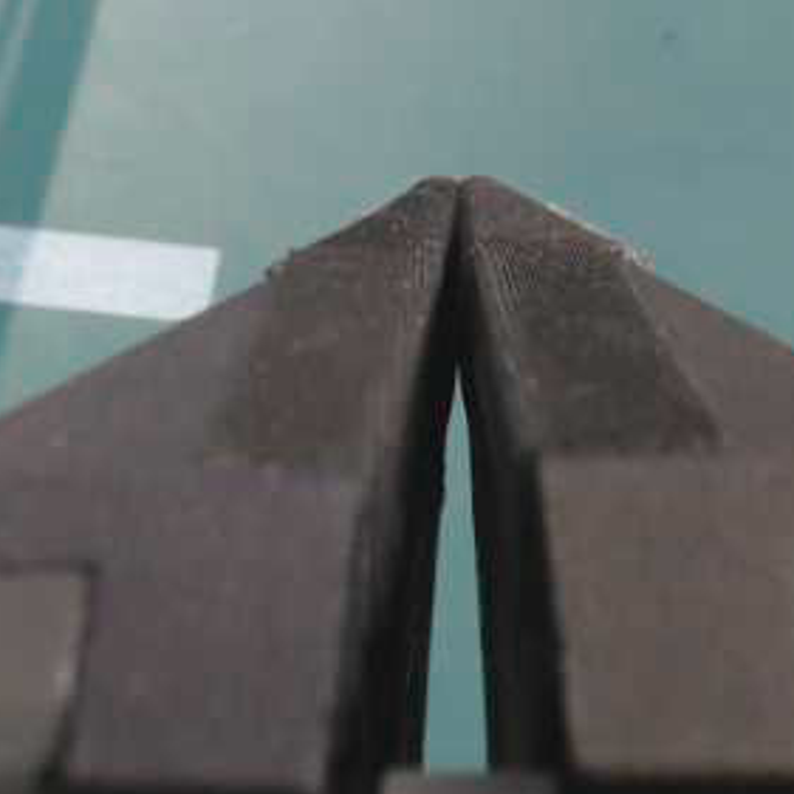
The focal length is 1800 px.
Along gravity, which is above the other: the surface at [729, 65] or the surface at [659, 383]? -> the surface at [659, 383]
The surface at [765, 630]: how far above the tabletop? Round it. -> approximately 21 cm
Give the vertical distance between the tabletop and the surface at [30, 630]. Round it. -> approximately 21 cm
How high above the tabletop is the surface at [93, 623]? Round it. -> approximately 21 cm
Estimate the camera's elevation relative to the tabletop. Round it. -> approximately 26 cm
